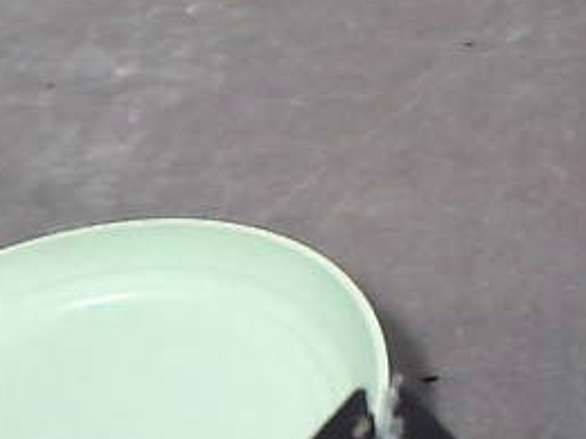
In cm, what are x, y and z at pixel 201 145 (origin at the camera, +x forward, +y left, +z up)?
(47.2, 4.2, 3.4)

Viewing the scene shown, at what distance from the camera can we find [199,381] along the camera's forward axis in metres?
0.326

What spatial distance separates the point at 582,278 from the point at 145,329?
0.150 metres

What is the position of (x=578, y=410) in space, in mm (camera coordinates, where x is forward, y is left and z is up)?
(288, -82, -55)

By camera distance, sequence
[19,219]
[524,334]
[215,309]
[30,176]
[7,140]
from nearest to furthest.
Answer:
1. [524,334]
2. [215,309]
3. [19,219]
4. [30,176]
5. [7,140]

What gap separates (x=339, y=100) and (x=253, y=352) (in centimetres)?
18.6

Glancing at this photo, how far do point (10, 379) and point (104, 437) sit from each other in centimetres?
5.0

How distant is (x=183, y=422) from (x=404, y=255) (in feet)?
0.343

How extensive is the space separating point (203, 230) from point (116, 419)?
7.5 cm

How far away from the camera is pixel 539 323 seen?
0.322 metres

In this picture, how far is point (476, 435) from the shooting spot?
0.945 feet

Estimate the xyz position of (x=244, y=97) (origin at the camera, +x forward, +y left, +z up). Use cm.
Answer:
(50.5, 2.4, 6.0)

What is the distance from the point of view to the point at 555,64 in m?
0.470

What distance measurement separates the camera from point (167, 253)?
14.43 inches

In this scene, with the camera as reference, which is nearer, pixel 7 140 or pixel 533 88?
pixel 533 88

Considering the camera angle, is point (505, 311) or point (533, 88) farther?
point (533, 88)

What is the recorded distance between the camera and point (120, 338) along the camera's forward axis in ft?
1.153

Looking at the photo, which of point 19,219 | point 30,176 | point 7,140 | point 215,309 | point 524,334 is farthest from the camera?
point 7,140

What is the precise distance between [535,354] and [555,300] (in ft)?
0.089

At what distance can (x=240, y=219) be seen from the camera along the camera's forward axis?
16.26 inches

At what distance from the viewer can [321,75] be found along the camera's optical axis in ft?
1.676

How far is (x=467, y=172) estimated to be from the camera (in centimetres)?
40.7

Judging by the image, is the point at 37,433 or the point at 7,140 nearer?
the point at 37,433
